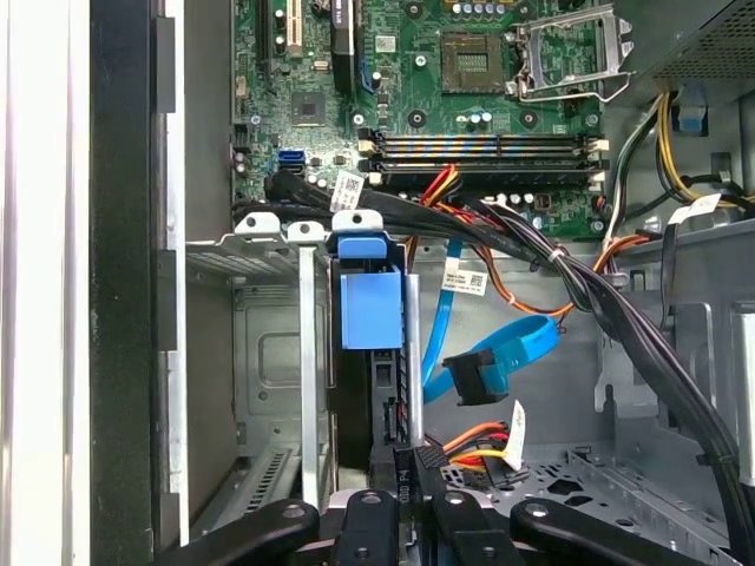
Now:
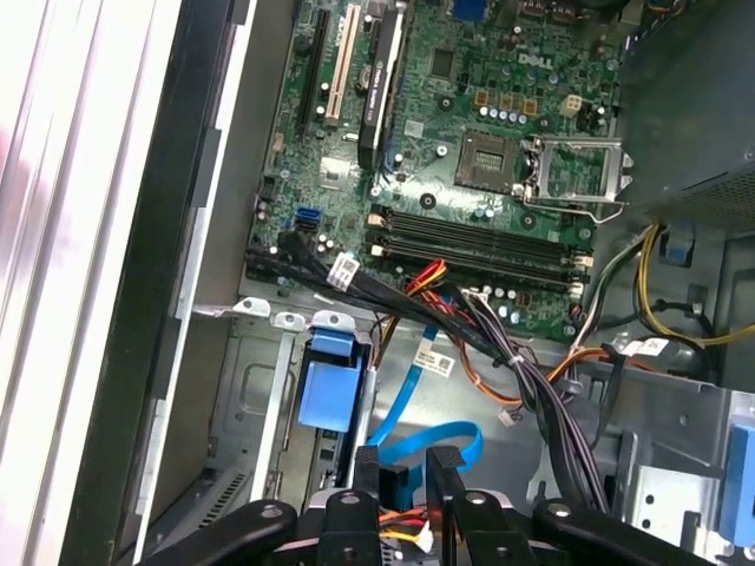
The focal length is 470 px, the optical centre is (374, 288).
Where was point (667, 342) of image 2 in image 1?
[718, 197]
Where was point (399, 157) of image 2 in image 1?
[377, 75]
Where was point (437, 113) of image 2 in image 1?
[406, 22]
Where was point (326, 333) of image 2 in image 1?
[351, 236]
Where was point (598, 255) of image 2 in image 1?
[610, 141]
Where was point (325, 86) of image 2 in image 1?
[279, 14]
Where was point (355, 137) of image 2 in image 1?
[325, 63]
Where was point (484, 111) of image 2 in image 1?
[457, 8]
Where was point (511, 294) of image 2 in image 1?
[528, 197]
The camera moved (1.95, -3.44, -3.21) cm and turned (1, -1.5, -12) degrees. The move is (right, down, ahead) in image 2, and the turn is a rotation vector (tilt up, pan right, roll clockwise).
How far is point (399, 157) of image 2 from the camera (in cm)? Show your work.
Same point in image 1: (377, 75)
Lens distortion: small
Without the rotation = (377, 75) rotated by (-1, 1.5, 12) degrees = (432, 91)
Disparity in y = 91 - 157 = -66 px
Pixels from centre = 91 - 288 = -197 px
Depth = (focal length * move down - pixels from centre * move ahead) / disparity = (470 * (-3.44) - (-197) * (-3.21)) / (-66) = (-1616.8 - 632.37) / (-66) = -2249.17 / (-66) = 34.1 cm
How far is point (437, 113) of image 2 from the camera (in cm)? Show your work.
Same point in image 1: (406, 22)
Lens distortion: small
Without the rotation = (406, 22) rotated by (-1, 1.5, 12) degrees = (471, 45)
Disparity in y = 45 - 113 = -68 px
Pixels from centre = 45 - 288 = -243 px
Depth = (focal length * move down - pixels from centre * move ahead) / disparity = (470 * (-3.44) - (-243) * (-3.21)) / (-68) = (-1616.8 - 780.03) / (-68) = -2396.83 / (-68) = 35.2 cm
